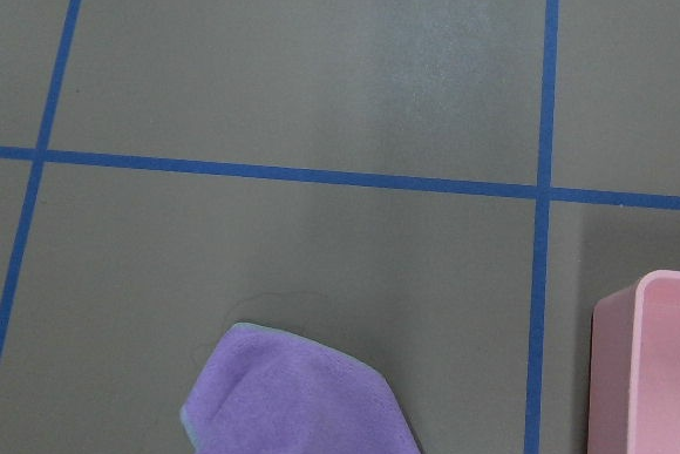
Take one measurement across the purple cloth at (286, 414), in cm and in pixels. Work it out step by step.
Real size ≈ 15.5 cm
Endpoints: (181, 414), (401, 414)
Size in the image = 401 - 181 = 220 px
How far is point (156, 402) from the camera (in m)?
0.394
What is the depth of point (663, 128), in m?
0.404
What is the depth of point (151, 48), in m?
0.447
